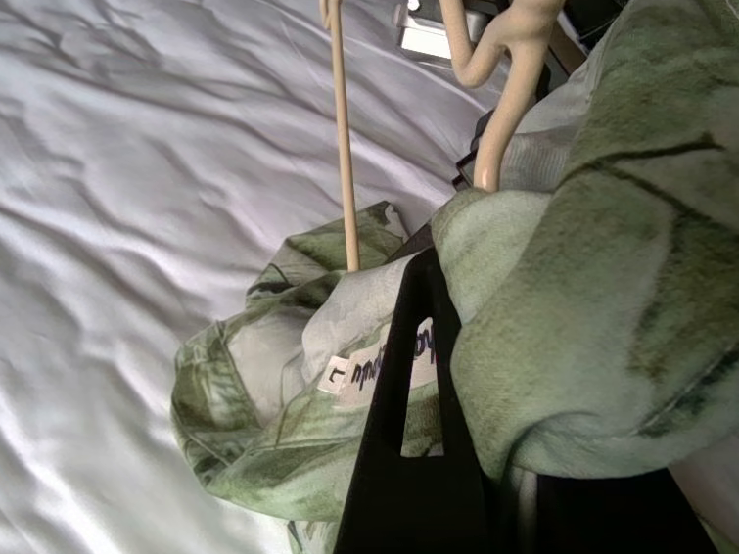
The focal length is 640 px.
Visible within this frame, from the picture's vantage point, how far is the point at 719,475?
1.471 feet

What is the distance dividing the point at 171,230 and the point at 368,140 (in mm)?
176

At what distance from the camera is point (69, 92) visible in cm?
48.4

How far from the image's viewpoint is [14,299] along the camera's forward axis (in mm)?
400

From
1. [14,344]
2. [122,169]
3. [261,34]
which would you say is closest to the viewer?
[14,344]

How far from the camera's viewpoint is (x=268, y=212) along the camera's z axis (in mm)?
471

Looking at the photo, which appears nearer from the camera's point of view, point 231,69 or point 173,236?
point 173,236

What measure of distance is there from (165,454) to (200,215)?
6.69 inches

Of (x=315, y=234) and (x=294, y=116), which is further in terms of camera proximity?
(x=294, y=116)

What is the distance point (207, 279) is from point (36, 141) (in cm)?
15.5

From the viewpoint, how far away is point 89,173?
1.491 ft

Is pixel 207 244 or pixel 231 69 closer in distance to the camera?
pixel 207 244

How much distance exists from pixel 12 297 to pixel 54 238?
4.7cm

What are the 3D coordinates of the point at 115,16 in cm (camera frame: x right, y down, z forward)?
(-20.7, -21.4, 53.9)

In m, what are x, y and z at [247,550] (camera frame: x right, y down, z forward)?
(-0.065, 0.146, 0.340)

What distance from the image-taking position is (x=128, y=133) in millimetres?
476

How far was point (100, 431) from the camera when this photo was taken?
0.370 meters

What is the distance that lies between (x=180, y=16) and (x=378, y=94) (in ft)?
0.587

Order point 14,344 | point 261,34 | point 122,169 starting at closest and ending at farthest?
point 14,344
point 122,169
point 261,34

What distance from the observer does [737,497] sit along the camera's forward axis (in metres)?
0.443

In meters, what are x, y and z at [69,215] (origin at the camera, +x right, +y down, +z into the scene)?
(-0.198, -0.040, 0.436)

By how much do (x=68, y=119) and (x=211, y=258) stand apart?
148 millimetres

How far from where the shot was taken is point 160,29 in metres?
0.544
